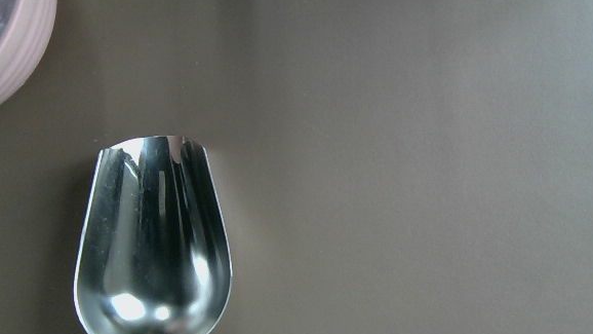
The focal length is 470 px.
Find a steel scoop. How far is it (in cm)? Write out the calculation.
Pixel: (153, 263)
Endpoints: (74, 280), (226, 300)
Apparent size = √((226 − 74)² + (300 − 280)²) = 153 px
Actual size ≈ 9.7 cm
Distance from the camera = focal length × actual size / apparent size = 470 × 9.7 / 153 = 29.8 cm
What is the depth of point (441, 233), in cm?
35.9
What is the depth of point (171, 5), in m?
0.34
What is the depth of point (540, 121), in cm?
36.4
